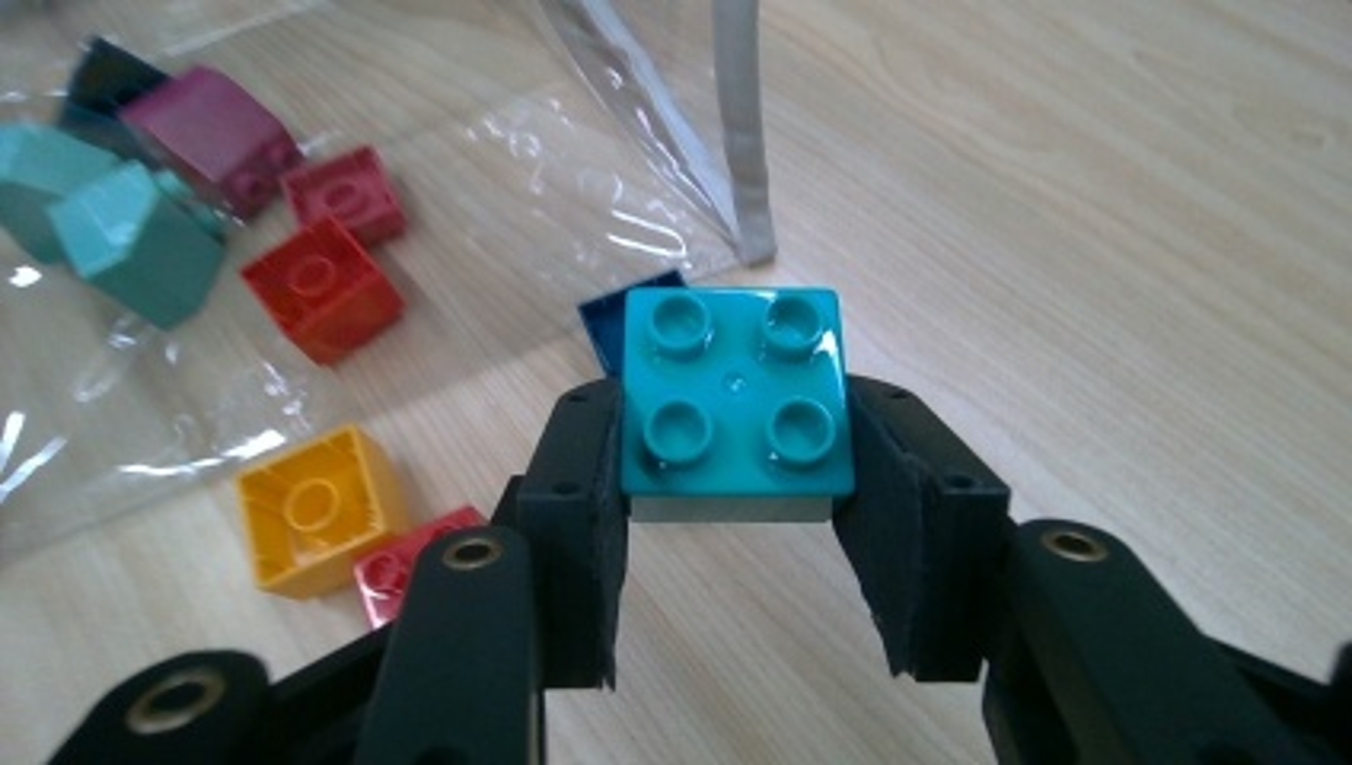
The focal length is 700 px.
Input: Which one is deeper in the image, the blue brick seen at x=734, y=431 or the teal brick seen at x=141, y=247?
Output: The teal brick.
